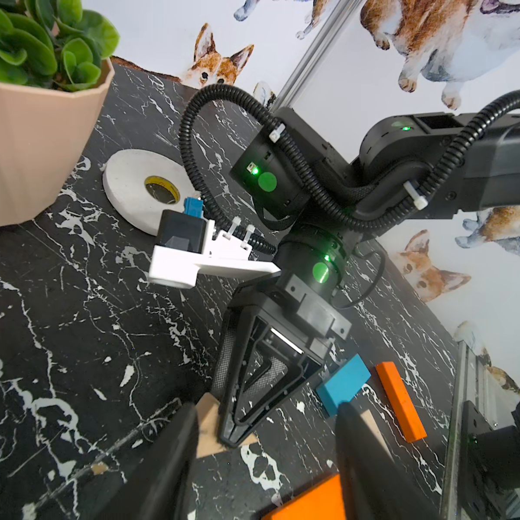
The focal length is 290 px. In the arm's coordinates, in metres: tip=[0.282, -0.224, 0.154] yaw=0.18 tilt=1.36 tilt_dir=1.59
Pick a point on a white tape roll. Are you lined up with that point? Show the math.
White tape roll: pixel (149, 186)
Spot straight below the gripper: (126, 501)
Gap right in the image: about -0.070 m, after correcting for the viewing angle (in raw pixels, the point is right of the landing spot)
Gap up in the image: about 0.260 m
Image right, in the arm's axes = (cos(yaw), sin(yaw)) = (cos(0.18), sin(0.18)) = (0.984, 0.179)
Image up, in the arm's axes = (-sin(yaw), cos(yaw)) = (-0.179, 0.984)
Move = gap right * image right + gap up * image up = -0.070 * (0.984, 0.179) + 0.260 * (-0.179, 0.984) = (-0.115, 0.243) m
Target = tip + move = (0.282, -0.224) + (-0.115, 0.243) = (0.167, 0.019) m
Length of the move = sqrt((-0.115)^2 + 0.243^2) = 0.269 m
Lined up (within 0.02 m)? 0.269 >= 0.02, so no
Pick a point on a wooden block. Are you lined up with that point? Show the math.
Wooden block: pixel (388, 374)
Spot straight below the gripper: (126, 501)
Gap right in the image: about 0.287 m
Gap up in the image: about 0.150 m
Image right, in the arm's axes = (cos(yaw), sin(yaw)) = (cos(0.18), sin(0.18)) = (0.984, 0.179)
Image up, in the arm's axes = (-sin(yaw), cos(yaw)) = (-0.179, 0.984)
Move = gap right * image right + gap up * image up = 0.287 * (0.984, 0.179) + 0.150 * (-0.179, 0.984) = (0.256, 0.199) m
Target = tip + move = (0.282, -0.224) + (0.256, 0.199) = (0.538, -0.025) m
Length of the move = sqrt(0.256^2 + 0.199^2) = 0.324 m
Lined up (within 0.02 m)? 0.324 >= 0.02, so no
